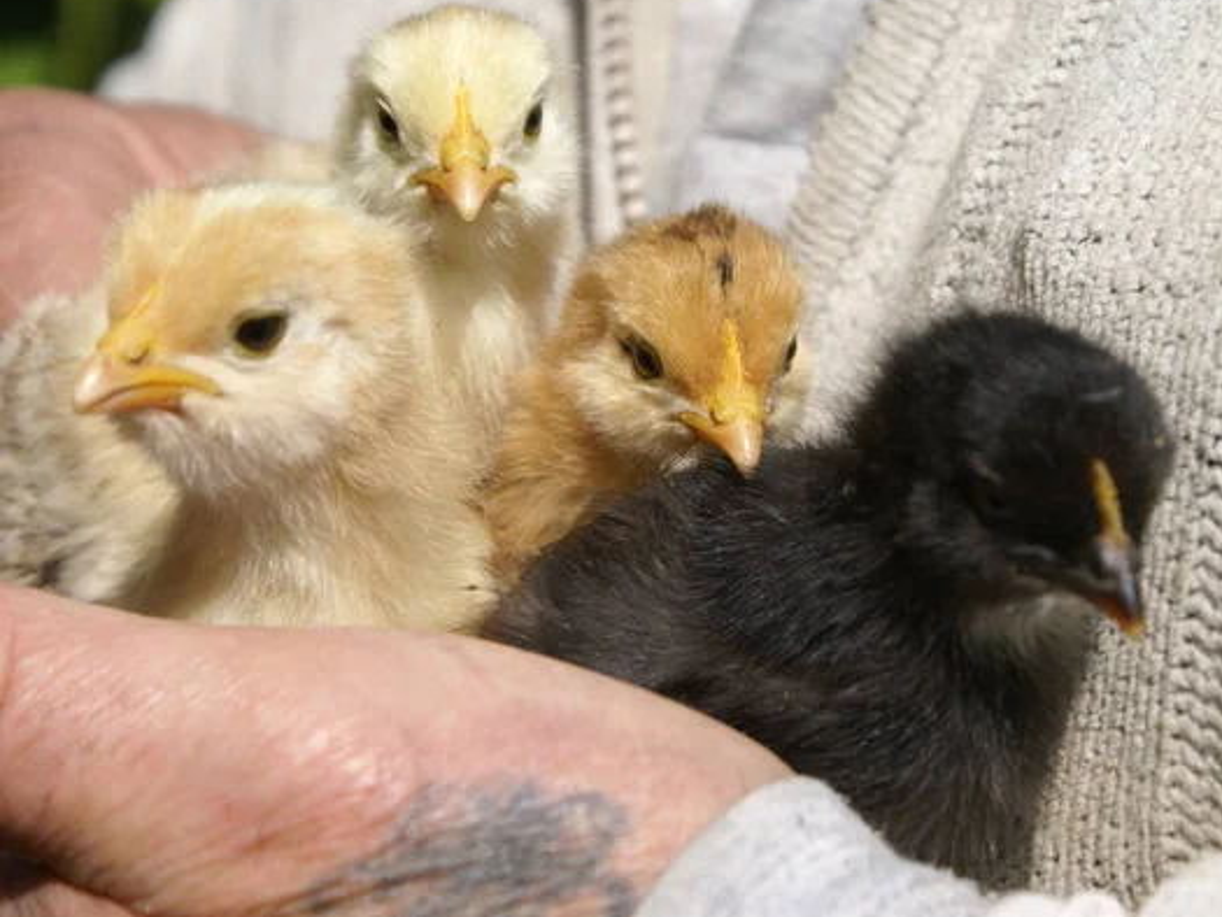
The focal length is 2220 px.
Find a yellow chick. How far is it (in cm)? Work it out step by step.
Location: (287, 413)
Edge pixels: (185, 194), (385, 622)
Apparent span = √((385 - 185)² + (622 - 194)²) = 472 px
Real span ≈ 5.7 cm
Distance = focal length · real span / apparent span = 2220 · 5.7 / 472 = 26.8 cm
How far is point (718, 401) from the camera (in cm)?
27.7
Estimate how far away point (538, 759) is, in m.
0.24
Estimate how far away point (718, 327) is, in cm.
28.1
